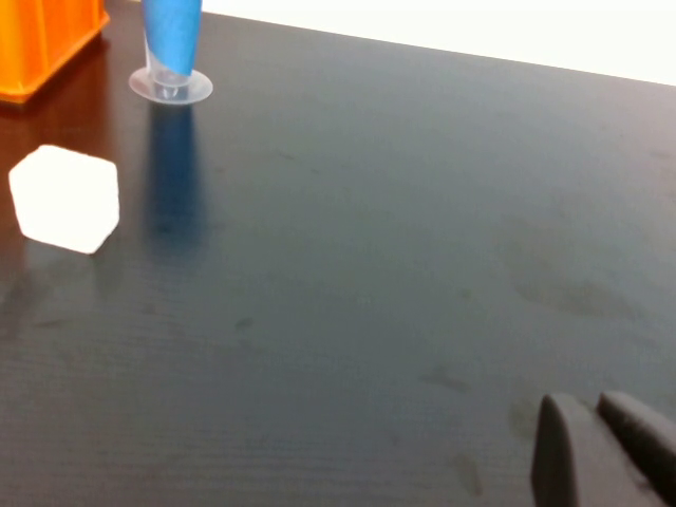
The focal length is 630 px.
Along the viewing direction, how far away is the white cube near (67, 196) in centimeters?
26.7
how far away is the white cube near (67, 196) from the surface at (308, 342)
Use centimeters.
11.8
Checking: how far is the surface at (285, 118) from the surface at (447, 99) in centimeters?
13.9
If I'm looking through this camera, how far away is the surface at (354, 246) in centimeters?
32.1
